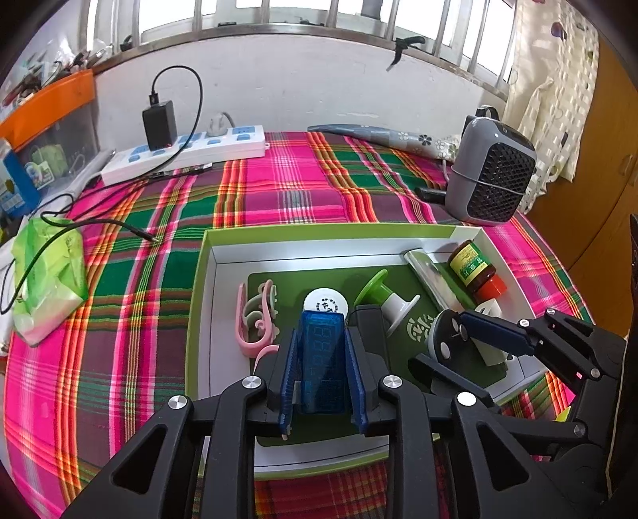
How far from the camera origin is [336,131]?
0.381m

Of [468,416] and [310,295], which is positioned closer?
[468,416]

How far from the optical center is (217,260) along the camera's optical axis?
0.569 feet

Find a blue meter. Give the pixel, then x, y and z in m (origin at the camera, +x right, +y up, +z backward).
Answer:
(322, 359), at (0.002, -0.041, -0.110)

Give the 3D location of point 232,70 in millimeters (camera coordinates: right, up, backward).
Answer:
(-173, 405, -350)

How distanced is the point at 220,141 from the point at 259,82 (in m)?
0.243

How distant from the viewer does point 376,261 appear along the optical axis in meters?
0.194

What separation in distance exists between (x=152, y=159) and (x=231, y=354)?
0.287 meters

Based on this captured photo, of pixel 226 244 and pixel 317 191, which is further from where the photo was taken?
pixel 317 191

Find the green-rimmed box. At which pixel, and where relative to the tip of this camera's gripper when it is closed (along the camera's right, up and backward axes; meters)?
(201,280), offset (-0.070, 0.030, -0.007)

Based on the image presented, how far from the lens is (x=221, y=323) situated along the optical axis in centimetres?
14.8

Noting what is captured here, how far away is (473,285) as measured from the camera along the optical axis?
0.573ft

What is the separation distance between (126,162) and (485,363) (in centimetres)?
46.7

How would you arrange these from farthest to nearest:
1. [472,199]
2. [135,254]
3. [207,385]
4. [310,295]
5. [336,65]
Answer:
[336,65] → [472,199] → [135,254] → [310,295] → [207,385]

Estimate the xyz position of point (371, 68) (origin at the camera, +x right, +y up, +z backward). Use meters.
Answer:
(0.119, 0.453, -0.400)

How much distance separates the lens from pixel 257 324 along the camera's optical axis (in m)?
0.134

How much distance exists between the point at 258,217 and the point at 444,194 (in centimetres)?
23.1

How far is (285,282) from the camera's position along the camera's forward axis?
17.3 centimetres

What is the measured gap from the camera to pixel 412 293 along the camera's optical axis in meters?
0.181
